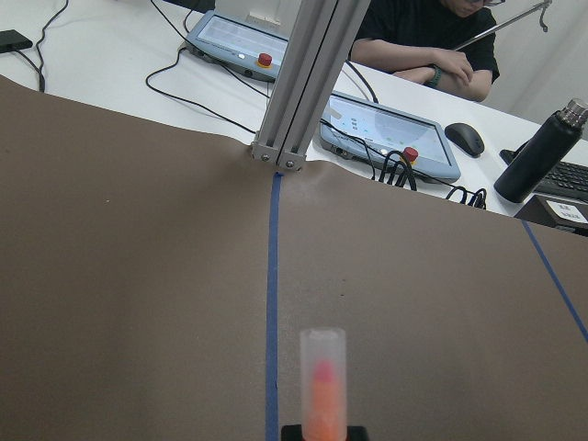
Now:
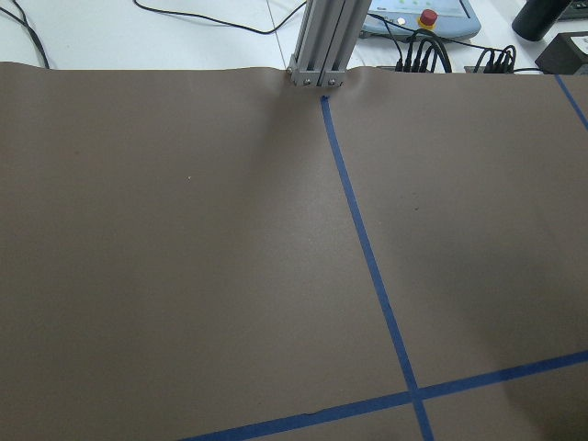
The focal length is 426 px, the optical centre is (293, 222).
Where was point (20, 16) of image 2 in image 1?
[38, 66]
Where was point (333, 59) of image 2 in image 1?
[294, 142]
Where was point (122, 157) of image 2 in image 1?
[50, 167]
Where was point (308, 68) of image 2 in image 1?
[267, 143]
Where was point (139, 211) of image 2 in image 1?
[37, 214]
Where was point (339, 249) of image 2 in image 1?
[239, 309]
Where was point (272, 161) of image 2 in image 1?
[202, 210]
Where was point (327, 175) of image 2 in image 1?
[255, 237]
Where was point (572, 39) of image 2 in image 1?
[548, 202]
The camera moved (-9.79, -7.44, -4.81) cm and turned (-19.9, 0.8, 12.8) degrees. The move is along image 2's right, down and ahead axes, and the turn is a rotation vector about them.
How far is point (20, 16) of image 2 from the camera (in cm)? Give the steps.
In image 1: (38, 66)
Lens distortion: small
Corrected for the turn = (38, 66) rotated by (19.9, -0.8, -12.8) degrees = (-73, -55)
Disparity in x = -73 − 20 = -93 px
Pixels from centre = -73 − 293 = -366 px
Depth = (focal length × move right − pixels from centre × move ahead) / disparity = (426 × (-9.79) − (-366) × (-4.81)) / (-93) = (-4170.54 − 1760.46) / (-93) = -5931 / (-93) = 63.8 cm
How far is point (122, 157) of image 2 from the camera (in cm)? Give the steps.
In image 1: (50, 167)
Lens distortion: small
Corrected for the turn = (50, 167) rotated by (19.9, -0.8, -12.8) degrees = (-4, 68)
Disparity in x = -4 − 122 = -126 px
Pixels from centre = -4 − 293 = -297 px
Depth = (focal length × move right − pixels from centre × move ahead) / disparity = (426 × (-9.79) − (-297) × (-4.81)) / (-126) = (-4170.54 − 1428.57) / (-126) = -5599.11 / (-126) = 44.4 cm
